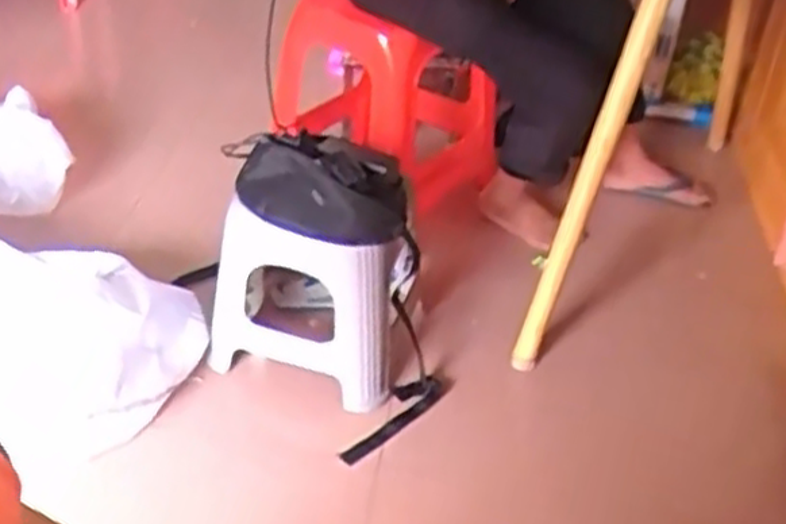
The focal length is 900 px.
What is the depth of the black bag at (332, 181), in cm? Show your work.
Endpoints: (238, 172), (407, 214)
Real size ≈ 26.1 cm
Apparent size = √((407 − 238)² + (214 − 172)²) = 174 px
Depth = focal length × real size ÷ apparent size = 900 × 26.1 ÷ 174 = 135.0 cm
